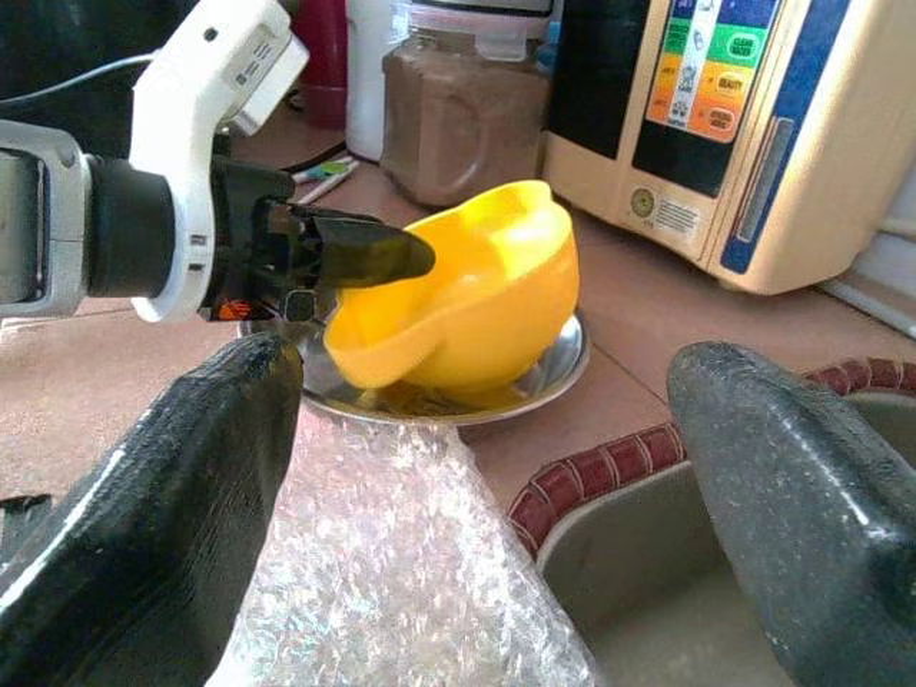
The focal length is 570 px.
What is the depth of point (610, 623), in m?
0.303
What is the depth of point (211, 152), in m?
0.189
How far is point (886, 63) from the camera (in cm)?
28.2
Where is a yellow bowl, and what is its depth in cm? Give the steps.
Position in the image: (463, 328)
Endpoints: (334, 358), (575, 253)
Size in the image = sqrt((575 - 334)**2 + (358 - 253)**2) = 263 px
True size ~ 10.2 cm
Depth = focal length * true size / size in the image = 570 * 10.2 / 263 = 22.1 cm
